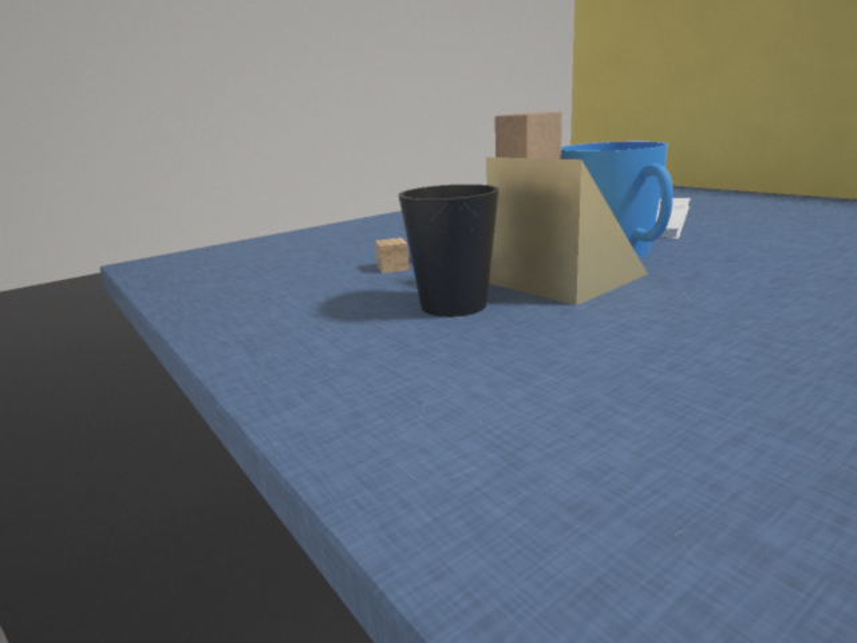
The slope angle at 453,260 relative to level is 83 deg.
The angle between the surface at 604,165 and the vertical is 2 deg.
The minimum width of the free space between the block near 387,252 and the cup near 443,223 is 8.8cm.
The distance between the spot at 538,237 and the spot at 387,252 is 15.9cm.
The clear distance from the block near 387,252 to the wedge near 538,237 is 9.3cm.
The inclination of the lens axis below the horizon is 21 deg.
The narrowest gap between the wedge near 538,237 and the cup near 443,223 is 2.2cm.
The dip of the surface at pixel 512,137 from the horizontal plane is 90 deg.
